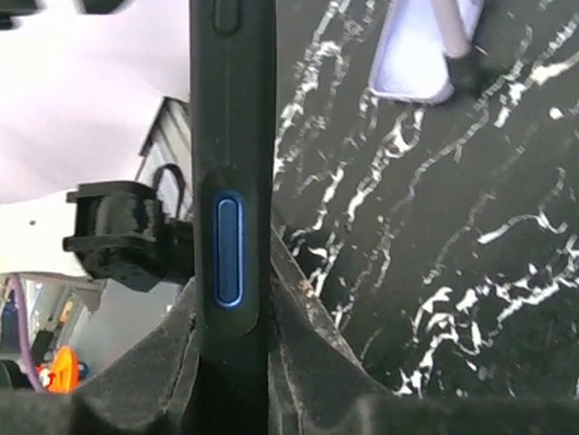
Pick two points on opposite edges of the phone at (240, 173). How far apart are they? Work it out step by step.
Real size ≈ 1.2 cm
Edge pixels: (193, 173), (272, 173)
Size in the image = 272 - 193 = 79 px
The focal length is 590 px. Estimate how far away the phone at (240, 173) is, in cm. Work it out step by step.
Distance from the camera = focal length × real size / size in the image = 590 × 1.2 / 79 = 9.0 cm
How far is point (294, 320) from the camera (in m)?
0.11
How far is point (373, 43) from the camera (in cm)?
45.7
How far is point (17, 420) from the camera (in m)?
0.03
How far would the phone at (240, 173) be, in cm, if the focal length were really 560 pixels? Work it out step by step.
Distance from the camera = focal length × real size / size in the image = 560 × 1.2 / 79 = 8.5 cm
